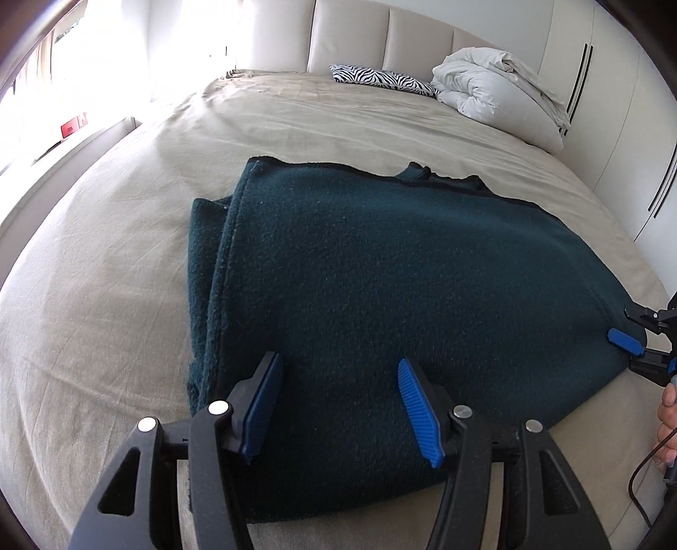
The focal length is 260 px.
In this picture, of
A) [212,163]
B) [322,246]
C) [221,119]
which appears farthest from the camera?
[221,119]

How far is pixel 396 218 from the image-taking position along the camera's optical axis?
0.182m

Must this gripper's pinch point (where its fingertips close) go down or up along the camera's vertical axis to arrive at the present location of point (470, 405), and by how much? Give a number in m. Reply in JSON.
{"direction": "down", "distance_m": 0.023}

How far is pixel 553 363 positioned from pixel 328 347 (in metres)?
0.157

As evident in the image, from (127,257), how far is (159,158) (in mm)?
205

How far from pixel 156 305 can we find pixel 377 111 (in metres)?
0.660

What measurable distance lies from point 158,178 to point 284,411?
276 mm

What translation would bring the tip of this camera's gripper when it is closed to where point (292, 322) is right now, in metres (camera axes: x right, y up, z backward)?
(-0.022, 0.020, 0.005)

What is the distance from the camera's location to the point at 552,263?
0.193m

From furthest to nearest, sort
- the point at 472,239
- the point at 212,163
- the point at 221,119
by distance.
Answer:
1. the point at 221,119
2. the point at 212,163
3. the point at 472,239

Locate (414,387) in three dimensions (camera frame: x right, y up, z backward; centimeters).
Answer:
(2.9, -3.6, -9.0)

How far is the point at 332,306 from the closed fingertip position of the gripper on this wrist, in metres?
0.027

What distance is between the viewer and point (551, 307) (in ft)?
0.513

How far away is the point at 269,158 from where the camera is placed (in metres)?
0.217

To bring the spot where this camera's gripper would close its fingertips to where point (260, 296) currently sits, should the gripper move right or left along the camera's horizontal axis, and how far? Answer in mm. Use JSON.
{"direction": "left", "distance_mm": 40}

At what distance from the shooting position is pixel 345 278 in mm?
144

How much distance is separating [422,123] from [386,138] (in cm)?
28.3

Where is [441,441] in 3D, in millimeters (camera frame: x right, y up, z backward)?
(30, -44, -63)

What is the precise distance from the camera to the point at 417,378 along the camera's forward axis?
0.310ft

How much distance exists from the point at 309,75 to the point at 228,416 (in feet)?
5.221

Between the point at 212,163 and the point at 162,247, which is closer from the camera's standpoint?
the point at 162,247

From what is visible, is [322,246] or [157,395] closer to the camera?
[157,395]

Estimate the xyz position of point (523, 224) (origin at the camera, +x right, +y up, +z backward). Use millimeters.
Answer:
(213, 79, -237)

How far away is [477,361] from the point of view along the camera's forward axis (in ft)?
0.414

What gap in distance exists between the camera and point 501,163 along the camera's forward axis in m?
0.430

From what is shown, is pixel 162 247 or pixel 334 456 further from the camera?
pixel 162 247

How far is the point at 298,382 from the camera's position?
0.359 ft
